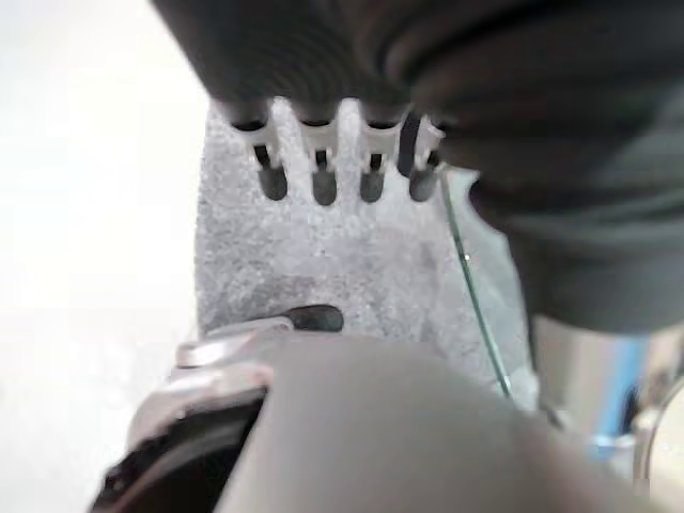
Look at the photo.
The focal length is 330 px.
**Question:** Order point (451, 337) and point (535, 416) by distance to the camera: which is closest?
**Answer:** point (535, 416)

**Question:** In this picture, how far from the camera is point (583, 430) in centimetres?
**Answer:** 10 centimeters

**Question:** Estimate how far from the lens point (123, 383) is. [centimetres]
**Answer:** 60 centimeters

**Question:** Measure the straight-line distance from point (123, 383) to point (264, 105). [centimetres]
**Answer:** 68 centimeters

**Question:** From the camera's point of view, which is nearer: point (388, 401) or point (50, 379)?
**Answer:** point (388, 401)

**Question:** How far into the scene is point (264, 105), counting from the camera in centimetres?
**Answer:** 9 centimeters

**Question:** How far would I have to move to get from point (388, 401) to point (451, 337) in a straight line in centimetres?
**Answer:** 57 centimeters

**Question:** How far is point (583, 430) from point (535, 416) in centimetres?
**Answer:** 3 centimeters

